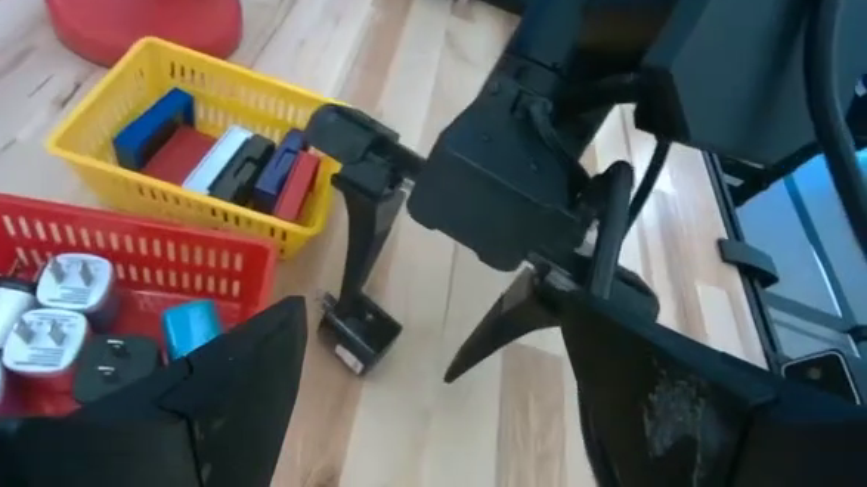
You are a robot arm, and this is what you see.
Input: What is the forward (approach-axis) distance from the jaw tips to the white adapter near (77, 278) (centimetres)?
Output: About 11.4 centimetres along the axis.
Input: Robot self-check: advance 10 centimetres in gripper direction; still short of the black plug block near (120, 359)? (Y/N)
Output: N.
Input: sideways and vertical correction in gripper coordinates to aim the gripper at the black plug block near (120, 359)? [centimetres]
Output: Move 13.7 centimetres left and 7.6 centimetres down.
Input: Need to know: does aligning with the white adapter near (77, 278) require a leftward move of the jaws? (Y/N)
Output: Y.
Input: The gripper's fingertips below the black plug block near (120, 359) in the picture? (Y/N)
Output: N.
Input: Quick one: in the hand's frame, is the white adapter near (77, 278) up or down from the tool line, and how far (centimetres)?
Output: It's 4.9 centimetres down.
